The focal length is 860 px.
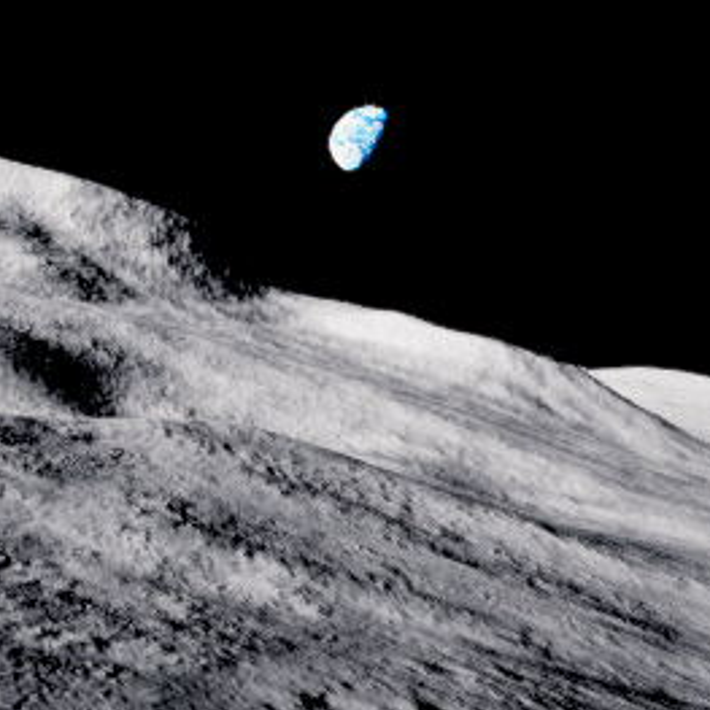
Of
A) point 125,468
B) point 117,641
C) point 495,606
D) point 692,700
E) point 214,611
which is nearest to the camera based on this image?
point 117,641

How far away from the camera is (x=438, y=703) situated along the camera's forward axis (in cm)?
2023

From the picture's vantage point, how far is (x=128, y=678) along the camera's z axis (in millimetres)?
16788

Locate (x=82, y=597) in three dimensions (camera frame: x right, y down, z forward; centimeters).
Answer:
(-723, 639, 2494)

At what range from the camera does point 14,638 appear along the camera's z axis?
18.5 meters

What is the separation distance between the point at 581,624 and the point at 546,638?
17.4ft

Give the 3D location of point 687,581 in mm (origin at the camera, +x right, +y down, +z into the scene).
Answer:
(22462, 14962, 59278)

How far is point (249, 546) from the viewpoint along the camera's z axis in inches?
1503

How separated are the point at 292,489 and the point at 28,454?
52.8ft

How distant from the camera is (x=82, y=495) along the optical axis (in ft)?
136

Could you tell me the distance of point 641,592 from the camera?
51.7 meters

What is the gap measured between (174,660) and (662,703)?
15.8m

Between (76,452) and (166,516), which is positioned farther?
(76,452)

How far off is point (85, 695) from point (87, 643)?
421 cm

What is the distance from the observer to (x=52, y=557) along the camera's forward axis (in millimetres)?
29531

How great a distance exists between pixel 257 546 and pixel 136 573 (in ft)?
29.1

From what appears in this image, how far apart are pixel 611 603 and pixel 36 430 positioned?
3420 centimetres

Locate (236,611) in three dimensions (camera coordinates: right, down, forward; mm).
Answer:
(-3404, 7466, 27278)

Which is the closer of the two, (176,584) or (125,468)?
(176,584)

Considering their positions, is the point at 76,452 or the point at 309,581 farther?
the point at 76,452

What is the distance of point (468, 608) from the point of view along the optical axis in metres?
36.4

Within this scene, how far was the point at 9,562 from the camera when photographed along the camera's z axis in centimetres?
2755

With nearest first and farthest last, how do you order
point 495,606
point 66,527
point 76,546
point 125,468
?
1. point 76,546
2. point 66,527
3. point 495,606
4. point 125,468
